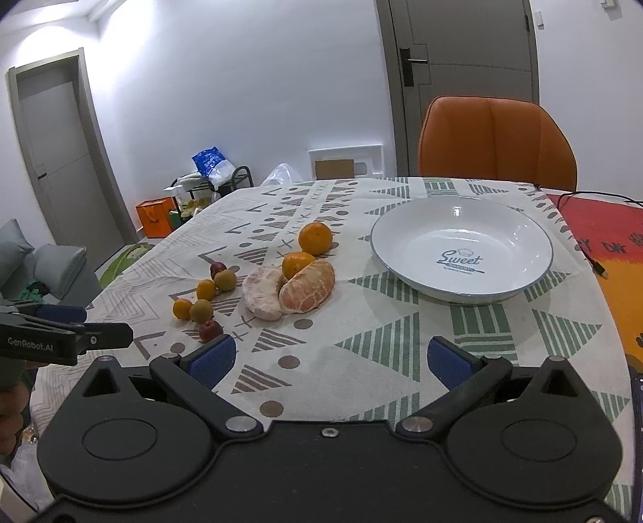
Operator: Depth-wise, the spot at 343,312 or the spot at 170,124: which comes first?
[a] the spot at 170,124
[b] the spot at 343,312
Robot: [b] the spot at 343,312
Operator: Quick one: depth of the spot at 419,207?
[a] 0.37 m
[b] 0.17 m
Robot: [a] 0.37 m
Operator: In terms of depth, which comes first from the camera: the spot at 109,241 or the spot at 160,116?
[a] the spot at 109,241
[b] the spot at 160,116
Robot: [b] the spot at 160,116
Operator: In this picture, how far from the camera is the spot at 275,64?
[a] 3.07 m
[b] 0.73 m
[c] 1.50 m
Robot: [c] 1.50 m
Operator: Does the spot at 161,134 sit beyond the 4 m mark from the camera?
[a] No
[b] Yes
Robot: [a] No
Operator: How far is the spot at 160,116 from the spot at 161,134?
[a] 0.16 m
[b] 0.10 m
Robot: [a] 0.16 m
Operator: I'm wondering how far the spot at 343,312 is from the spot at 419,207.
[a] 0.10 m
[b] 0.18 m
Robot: [b] 0.18 m
